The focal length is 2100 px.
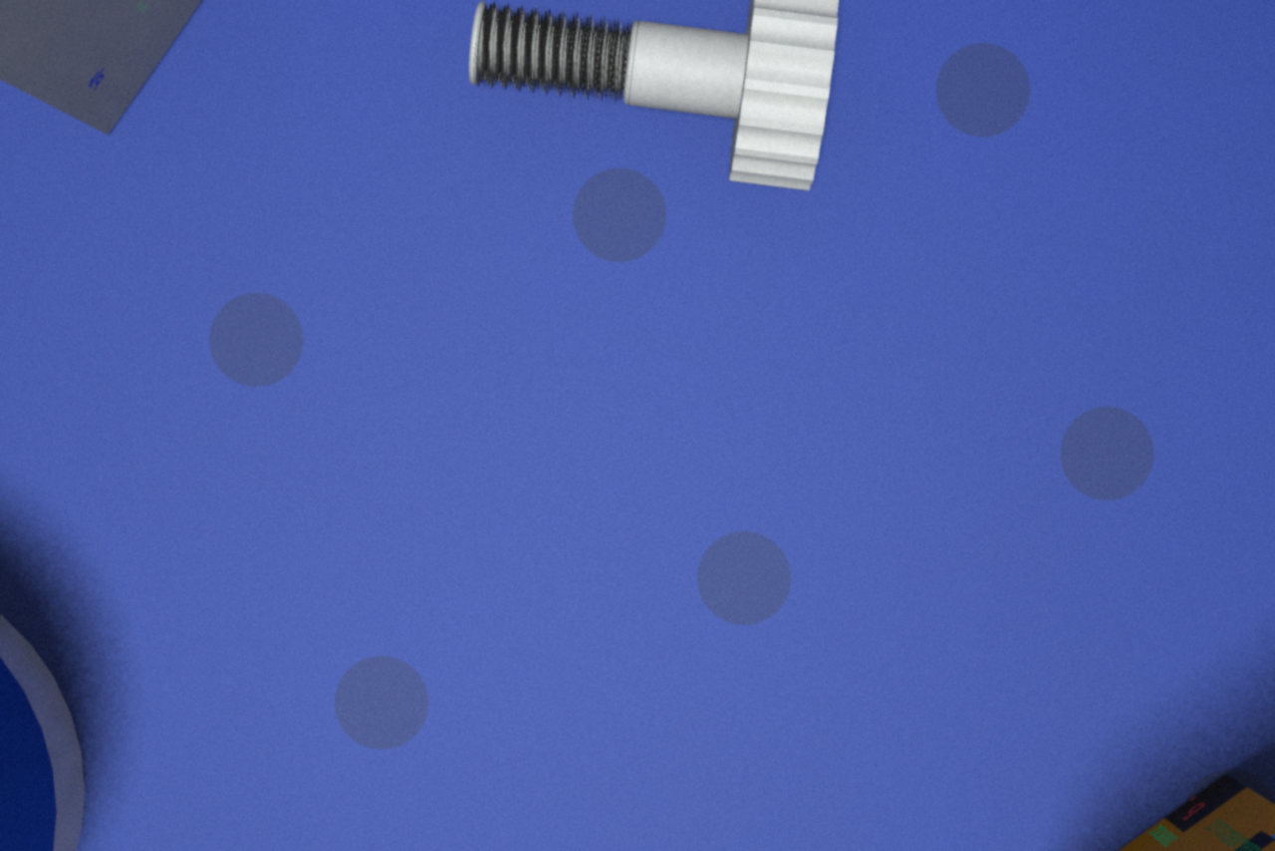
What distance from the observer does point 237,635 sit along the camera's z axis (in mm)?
305

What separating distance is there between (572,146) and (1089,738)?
0.114 m

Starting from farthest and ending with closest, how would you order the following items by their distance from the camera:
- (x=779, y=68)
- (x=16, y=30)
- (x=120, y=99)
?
(x=120, y=99) → (x=779, y=68) → (x=16, y=30)

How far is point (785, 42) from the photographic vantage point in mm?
276

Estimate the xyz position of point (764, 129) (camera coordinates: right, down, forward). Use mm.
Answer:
(17, -39, 278)

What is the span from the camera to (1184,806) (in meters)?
0.303

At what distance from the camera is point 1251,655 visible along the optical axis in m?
0.305

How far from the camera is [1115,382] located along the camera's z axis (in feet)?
0.999

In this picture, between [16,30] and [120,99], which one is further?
[120,99]

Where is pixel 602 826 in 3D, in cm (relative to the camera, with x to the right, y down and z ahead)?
(-0.5, 5.8, 30.5)

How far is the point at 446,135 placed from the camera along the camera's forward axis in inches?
11.98

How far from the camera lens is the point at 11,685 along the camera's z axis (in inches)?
11.29

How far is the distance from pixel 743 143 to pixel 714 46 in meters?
0.015

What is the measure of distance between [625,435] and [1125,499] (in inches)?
2.88

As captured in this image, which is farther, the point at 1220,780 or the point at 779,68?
the point at 1220,780

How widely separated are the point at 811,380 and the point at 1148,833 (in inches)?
3.21

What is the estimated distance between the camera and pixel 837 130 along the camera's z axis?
304 millimetres
